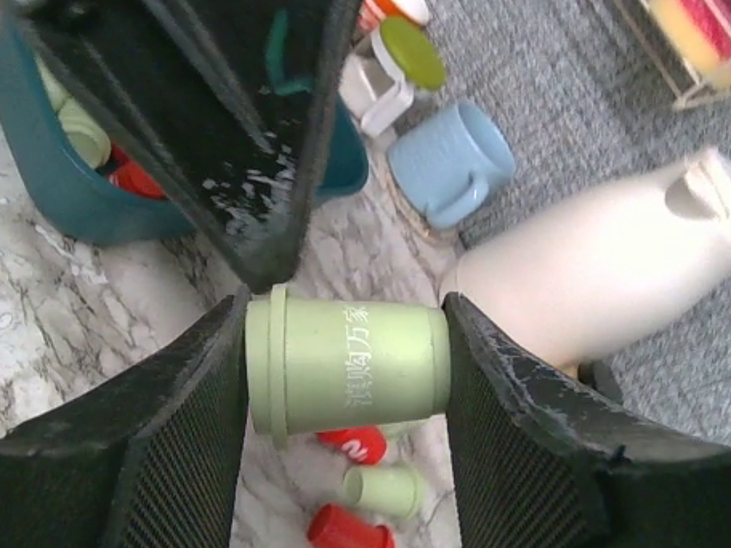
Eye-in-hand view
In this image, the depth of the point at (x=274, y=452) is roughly 38 cm.
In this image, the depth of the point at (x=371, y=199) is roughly 58 cm.
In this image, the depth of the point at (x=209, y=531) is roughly 10 cm.
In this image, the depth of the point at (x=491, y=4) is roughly 66 cm.
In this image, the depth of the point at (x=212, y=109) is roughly 13 cm.
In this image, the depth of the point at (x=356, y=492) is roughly 39 cm.
